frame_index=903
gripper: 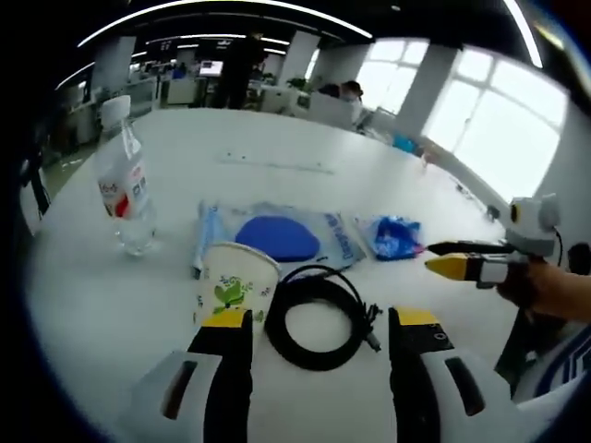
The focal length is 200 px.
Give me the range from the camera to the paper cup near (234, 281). About 12.9 centimeters from the camera.
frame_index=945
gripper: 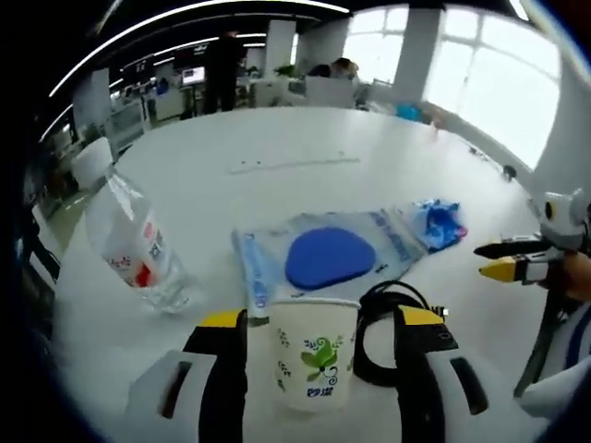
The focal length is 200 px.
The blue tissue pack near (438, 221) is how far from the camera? I'd say 29.8 centimeters.
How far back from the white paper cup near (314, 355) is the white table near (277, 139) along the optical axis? Looks like 38.0 centimeters.
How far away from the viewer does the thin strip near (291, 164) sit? Somewhere near 38.5 centimeters.
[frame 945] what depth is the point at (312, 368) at I'd estimate 9.9 centimeters.
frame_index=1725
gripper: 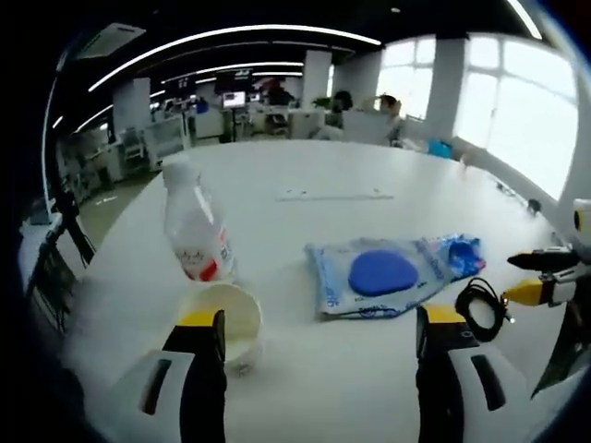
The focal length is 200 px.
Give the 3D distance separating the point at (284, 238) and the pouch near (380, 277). 16.3 centimeters or so.
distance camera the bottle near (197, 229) Looks like 13.6 centimeters.
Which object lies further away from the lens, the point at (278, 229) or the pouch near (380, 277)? the point at (278, 229)
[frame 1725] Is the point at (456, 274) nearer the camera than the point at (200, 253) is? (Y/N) N.
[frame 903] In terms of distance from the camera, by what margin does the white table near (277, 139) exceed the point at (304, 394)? 43.5 centimeters behind.
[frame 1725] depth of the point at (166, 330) Roughly 16.4 centimeters from the viewpoint.
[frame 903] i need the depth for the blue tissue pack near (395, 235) 34.2 centimeters from the camera.
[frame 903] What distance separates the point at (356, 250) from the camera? Looks like 26.9 centimeters.
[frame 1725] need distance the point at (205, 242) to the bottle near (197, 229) It's about 1.3 centimeters.
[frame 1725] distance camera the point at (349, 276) Estimated at 25.2 centimeters.
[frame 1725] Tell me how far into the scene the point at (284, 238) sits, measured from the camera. About 32.0 centimeters.
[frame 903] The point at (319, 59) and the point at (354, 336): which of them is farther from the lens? The point at (319, 59), it's more distant.
